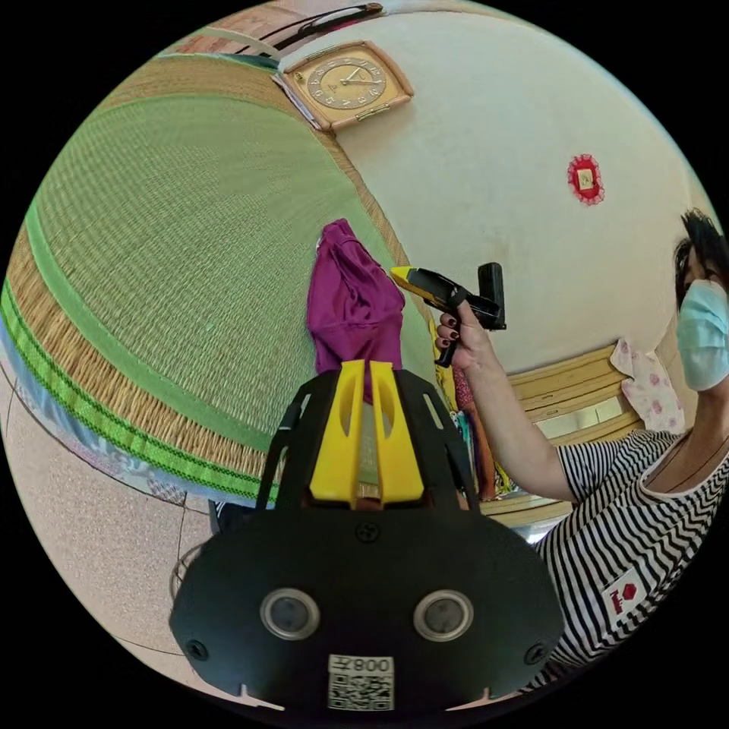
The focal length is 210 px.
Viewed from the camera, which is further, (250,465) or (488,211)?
(488,211)

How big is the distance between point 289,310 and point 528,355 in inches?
78.54

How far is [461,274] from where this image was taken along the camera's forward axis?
3.725 ft

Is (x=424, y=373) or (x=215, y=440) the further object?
(x=424, y=373)

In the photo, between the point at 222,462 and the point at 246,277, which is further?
the point at 246,277

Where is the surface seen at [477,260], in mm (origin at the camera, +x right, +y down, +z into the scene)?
(623, -636, 1045)

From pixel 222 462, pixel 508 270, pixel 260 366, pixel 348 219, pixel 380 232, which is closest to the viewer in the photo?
pixel 222 462

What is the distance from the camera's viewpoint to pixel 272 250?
0.236m

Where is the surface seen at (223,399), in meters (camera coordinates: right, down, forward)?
(-0.116, 0.022, 0.147)

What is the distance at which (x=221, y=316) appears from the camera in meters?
0.161

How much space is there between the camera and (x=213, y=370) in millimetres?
145

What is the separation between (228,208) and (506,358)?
1.988 metres

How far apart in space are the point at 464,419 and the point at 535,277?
100.8cm

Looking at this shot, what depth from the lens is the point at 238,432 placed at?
0.151 m

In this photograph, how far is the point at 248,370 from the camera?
0.577ft

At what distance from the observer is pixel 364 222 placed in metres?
0.562

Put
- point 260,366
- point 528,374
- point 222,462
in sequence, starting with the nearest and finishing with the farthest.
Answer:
point 222,462, point 260,366, point 528,374

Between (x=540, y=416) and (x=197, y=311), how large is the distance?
2.043 m

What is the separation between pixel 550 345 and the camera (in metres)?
1.441

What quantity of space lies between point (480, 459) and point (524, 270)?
1.125m

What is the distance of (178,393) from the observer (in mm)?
115

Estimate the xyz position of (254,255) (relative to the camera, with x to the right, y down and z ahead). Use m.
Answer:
(-0.135, -0.137, 0.210)

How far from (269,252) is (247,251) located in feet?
0.120
